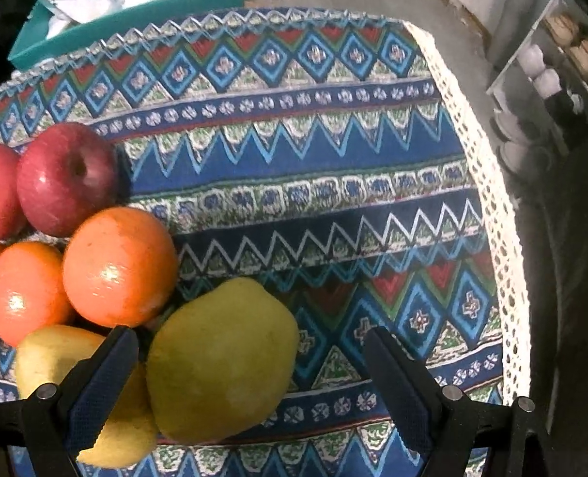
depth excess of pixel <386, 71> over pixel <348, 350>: 4.8 cm
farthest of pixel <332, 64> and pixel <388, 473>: pixel <332, 64>
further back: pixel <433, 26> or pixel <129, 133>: pixel <433, 26>
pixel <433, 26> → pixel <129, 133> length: 125.5 cm
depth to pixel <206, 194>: 18.1 cm
